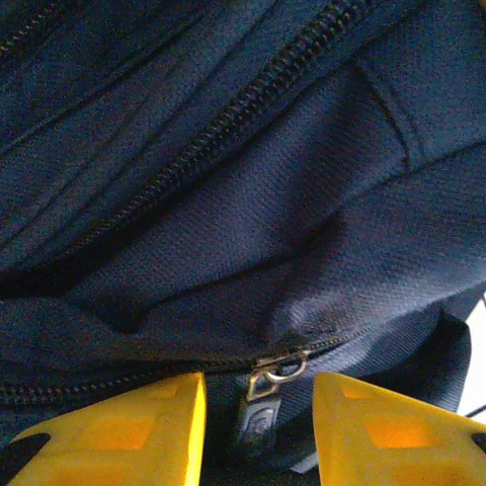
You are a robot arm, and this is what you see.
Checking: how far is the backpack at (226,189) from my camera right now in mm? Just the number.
73
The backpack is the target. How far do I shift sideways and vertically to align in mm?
6 left, 49 up
